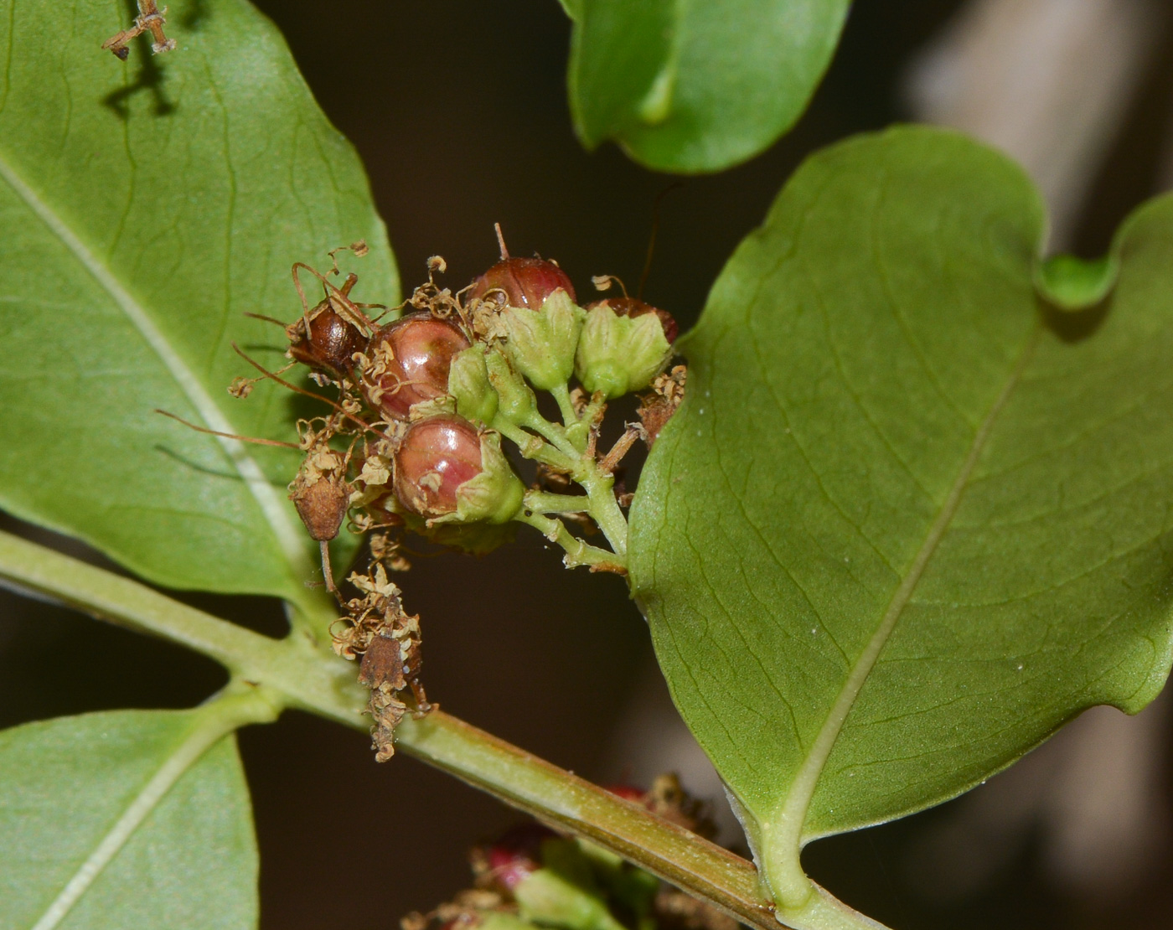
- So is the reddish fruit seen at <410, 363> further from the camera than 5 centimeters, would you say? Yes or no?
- yes
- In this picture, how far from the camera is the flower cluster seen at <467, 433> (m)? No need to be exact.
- I'd estimate 0.09 meters.
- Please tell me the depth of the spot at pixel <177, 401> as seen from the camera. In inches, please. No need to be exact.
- 4 inches.
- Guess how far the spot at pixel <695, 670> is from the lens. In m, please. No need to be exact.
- That's 0.10 meters.
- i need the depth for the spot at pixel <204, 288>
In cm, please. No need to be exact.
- Its depth is about 11 centimeters.
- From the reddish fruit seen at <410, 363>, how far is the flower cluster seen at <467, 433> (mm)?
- It comes to 6 millimeters.
